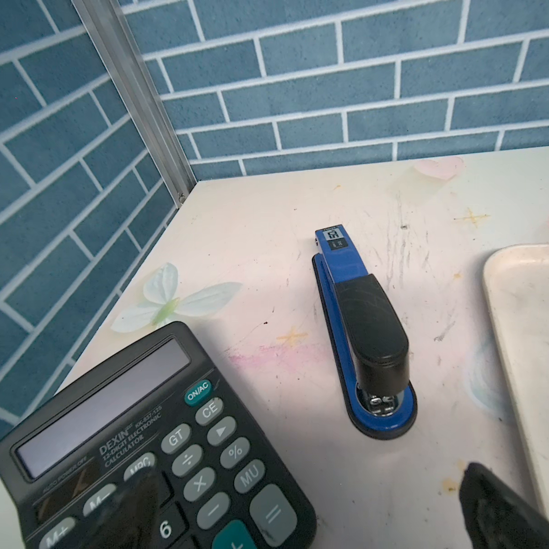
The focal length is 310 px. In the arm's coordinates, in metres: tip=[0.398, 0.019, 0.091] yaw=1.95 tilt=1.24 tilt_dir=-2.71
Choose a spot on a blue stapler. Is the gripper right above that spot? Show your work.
Blue stapler: at (365, 333)
Where the gripper would land: (329, 533)
Offset right in the image ≈ 0.028 m
Offset up in the image ≈ 0.067 m
Image right, in the arm's axes = (cos(yaw), sin(yaw)) = (cos(1.95), sin(1.95)) = (-0.370, 0.929)
Image up, in the arm's axes = (-sin(yaw), cos(yaw)) = (-0.929, -0.370)
Move = offset right × image right + offset up × image up = 0.028 × (-0.370, 0.929) + 0.067 × (-0.929, -0.370) = (-0.073, 0.001) m
Goal = tip + move = (0.398, 0.019) + (-0.073, 0.001) = (0.325, 0.020) m
Distance to move = √((-0.073)² + 0.001²) = 0.073 m
Lined up (within 0.02 m)? 0.073 ≥ 0.02, so no
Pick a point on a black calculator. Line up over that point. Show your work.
Black calculator: at (146, 442)
Where the gripper would land: (329, 533)
Offset right in the image ≈ -0.099 m
Offset up in the image ≈ 0.040 m
Image right, in the arm's axes = (cos(yaw), sin(yaw)) = (cos(1.95), sin(1.95)) = (-0.370, 0.929)
Image up, in the arm's axes = (-sin(yaw), cos(yaw)) = (-0.929, -0.370)
Move = offset right × image right + offset up × image up = -0.099 × (-0.370, 0.929) + 0.040 × (-0.929, -0.370) = (-0.001, -0.107) m
Goal = tip + move = (0.398, 0.019) + (-0.001, -0.107) = (0.397, -0.088) m
Distance to move = √((-0.001)² + (-0.107)²) = 0.107 m
Lined up before moving (within 0.02 m)? 0.107 ≥ 0.02, so no
